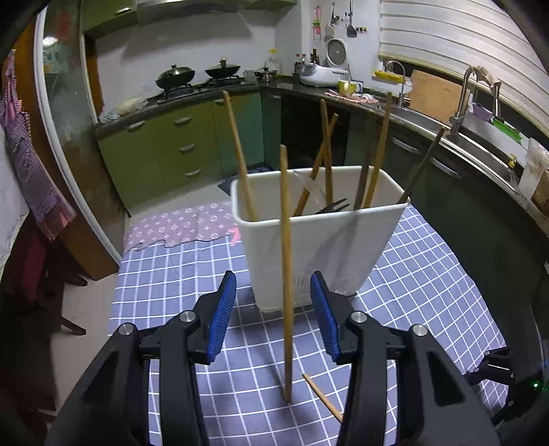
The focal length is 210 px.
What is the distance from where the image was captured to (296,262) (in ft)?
0.558

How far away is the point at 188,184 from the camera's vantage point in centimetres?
163.3

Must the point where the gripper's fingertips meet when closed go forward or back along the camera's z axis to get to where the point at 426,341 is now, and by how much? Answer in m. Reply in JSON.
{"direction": "back", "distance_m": 0.079}

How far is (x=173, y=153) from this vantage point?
4.562 ft

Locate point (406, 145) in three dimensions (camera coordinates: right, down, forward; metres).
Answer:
(0.512, -0.302, 0.646)

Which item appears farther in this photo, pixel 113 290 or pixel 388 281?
pixel 113 290

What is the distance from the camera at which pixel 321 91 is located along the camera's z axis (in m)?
1.078

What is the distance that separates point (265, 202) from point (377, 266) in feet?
0.694

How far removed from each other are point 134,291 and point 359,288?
12.87 inches

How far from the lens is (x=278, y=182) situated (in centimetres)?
18.2

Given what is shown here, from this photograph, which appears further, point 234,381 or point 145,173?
point 145,173

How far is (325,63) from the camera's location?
131.9cm

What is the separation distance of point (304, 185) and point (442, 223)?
30.29 inches

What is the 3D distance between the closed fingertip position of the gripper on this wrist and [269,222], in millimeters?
37

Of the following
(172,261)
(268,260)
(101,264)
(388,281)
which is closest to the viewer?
(268,260)

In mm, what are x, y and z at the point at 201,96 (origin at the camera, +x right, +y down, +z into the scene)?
(-495, -901, 1226)

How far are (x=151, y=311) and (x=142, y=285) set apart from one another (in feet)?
0.167

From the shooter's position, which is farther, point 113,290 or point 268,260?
point 113,290

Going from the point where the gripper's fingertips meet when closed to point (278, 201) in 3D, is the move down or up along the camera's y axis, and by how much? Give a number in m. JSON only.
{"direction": "up", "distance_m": 0.056}

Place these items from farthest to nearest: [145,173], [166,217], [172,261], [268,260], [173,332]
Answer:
[145,173], [166,217], [172,261], [268,260], [173,332]

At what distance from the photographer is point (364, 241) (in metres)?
0.168

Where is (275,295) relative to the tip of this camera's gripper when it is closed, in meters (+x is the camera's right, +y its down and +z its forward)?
(0.004, 0.037, 0.079)

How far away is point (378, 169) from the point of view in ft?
0.596

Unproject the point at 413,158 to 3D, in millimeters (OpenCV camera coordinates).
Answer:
(547, -259, 656)

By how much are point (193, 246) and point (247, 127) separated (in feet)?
4.869

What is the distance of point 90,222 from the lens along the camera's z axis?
783 mm

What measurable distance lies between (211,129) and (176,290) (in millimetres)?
1452
